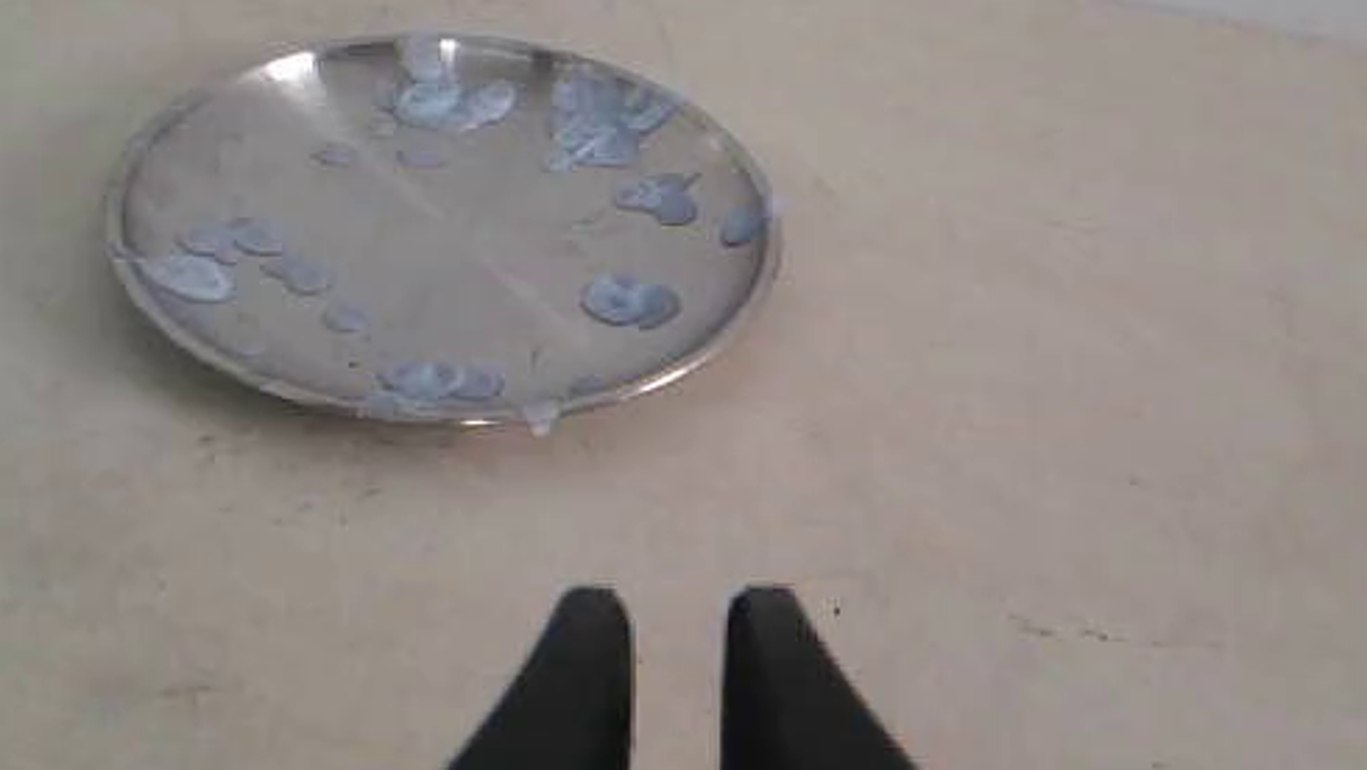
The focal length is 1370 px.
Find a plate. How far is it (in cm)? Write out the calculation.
Pixel: (414, 235)
Edge pixels: (109, 204), (776, 255)
Apparent size = sqrt((776 - 109)^2 + (255 - 204)^2) = 669 px
Physical size ≈ 20.0 cm
Depth = focal length * physical size / apparent size = 1370 * 20.0 / 669 = 41.0 cm
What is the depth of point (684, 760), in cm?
29.9
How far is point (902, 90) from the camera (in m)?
0.557
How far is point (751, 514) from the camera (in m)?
0.360
